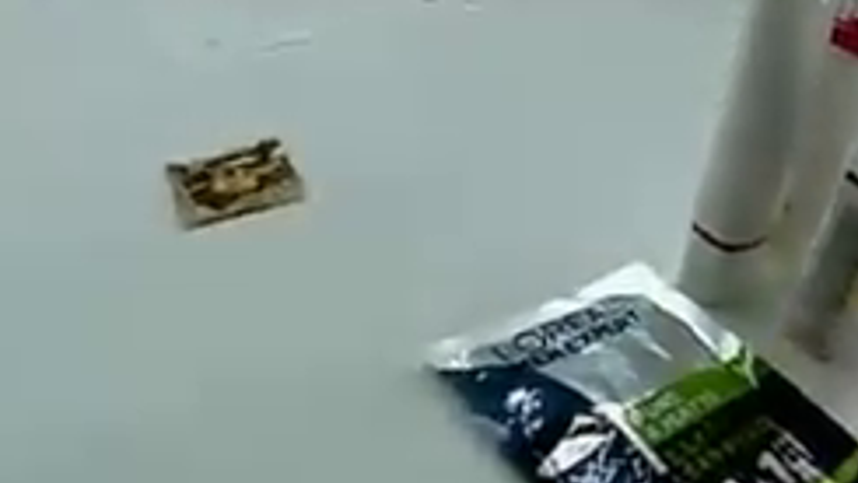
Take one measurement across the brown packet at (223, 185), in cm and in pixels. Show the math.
Physical span ≈ 6.6 cm
Opposite edges: (172, 198), (294, 168)
Span in the image = √((294 − 172)² + (198 − 168)²) = 126 px
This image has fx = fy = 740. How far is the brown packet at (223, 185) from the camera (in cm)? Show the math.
Distance from the camera = focal length × physical span ÷ span in the image = 740 × 6.6 ÷ 126 = 38.8 cm
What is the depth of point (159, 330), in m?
0.286
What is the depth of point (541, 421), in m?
0.255
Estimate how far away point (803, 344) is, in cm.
29.3
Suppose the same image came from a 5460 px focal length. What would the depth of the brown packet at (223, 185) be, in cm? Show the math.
Distance from the camera = focal length × physical span ÷ span in the image = 5460 × 6.6 ÷ 126 = 286.0 cm
